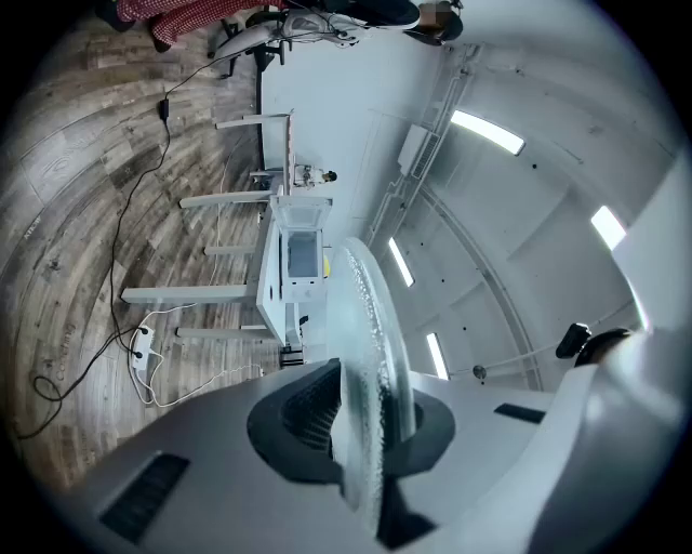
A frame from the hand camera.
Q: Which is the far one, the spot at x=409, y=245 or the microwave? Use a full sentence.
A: In this photo, of the spot at x=409, y=245 and the microwave, the more distant one is the spot at x=409, y=245.
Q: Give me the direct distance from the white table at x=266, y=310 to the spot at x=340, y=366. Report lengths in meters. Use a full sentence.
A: The distance from the white table at x=266, y=310 to the spot at x=340, y=366 is 0.51 m.
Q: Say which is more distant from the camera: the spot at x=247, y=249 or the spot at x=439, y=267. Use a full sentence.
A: Between the spot at x=247, y=249 and the spot at x=439, y=267, the greater distance from the camera belongs to the spot at x=439, y=267.
